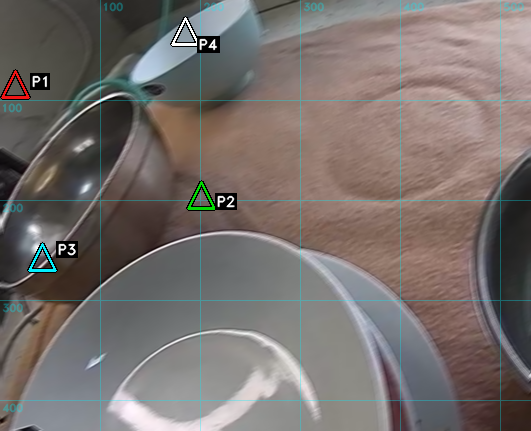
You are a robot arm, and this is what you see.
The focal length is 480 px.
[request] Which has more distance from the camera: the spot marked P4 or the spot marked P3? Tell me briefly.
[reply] The spot marked P4 is the more distant one.
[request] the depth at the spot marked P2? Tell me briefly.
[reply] Approximately 31.1 cm.
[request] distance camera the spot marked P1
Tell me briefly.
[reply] About 54.8 cm.
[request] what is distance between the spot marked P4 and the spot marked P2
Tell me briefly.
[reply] Somewhere around 18.2 cm.
